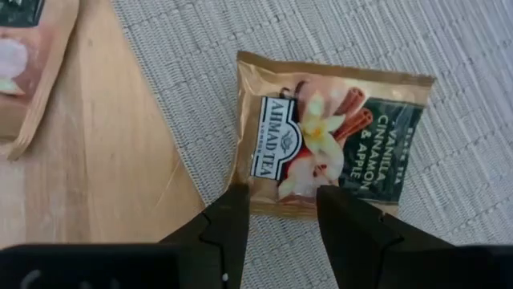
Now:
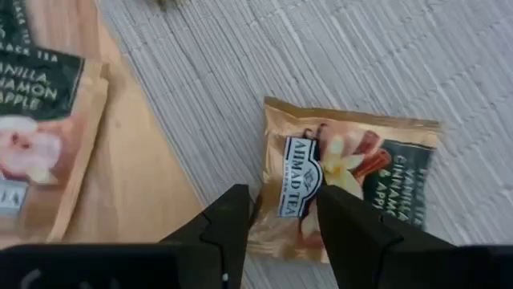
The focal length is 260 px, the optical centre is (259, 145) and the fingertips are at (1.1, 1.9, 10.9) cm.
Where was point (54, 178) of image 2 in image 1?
[20, 89]
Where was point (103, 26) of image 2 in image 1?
out of view
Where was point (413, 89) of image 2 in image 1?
[395, 37]
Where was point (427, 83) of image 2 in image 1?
[410, 33]
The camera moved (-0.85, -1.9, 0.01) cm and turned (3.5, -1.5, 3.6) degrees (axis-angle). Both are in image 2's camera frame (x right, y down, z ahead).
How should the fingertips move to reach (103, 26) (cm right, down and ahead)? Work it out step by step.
Same point in image 1: out of view, so can't triangulate
Depth by eye ≈ 10.8 cm
Right of the camera = (x - centre x) × depth / focal length = (103 - 259) × 10.8 / 260 = -6.5 cm
Down from the camera = (y - centre y) × depth / focal length = (26 - 145) × 10.8 / 260 = -4.9 cm
From the fingertips = (right, down, depth) - fingertips = (-6.5, -4.9, 10.8) - (1.1, 1.9, 10.9) = (-7.6, -6.8, -0.1) cm
Would the fingertips close on that exact spot? no
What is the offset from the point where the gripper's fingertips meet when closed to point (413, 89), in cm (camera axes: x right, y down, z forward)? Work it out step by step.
Same point in image 1: (395, 37)
Lens distortion: small
Corrected for the turn = (395, 37) rotated by (-3.5, 1.5, -3.6) degrees = (394, 45)
Shift in y = 45 - 89 = -44 px
Pixels from centre = 45 - 145 = -100 px
Depth = (focal length × move down - pixels from centre × move ahead) / shift = (260 × (-1.9) - (-100) × 0.01) / (-44) = (-494 - (-1)) / (-44) = -493 / (-44) = 11.2 cm
Right of the camera = (x - centre x) × depth / focal length = (413 - 259) × 11.2 / 260 = 6.6 cm
Down from the camera = (y - centre y) × depth / focal length = (89 - 145) × 11.2 / 260 = -2.4 cm
From the fingertips = (right, down, depth) - fingertips = (6.6, -2.4, 11.2) - (1.1, 1.9, 10.9) = (5.5, -4.3, 0.3) cm
Would the fingertips close on that exact spot? no
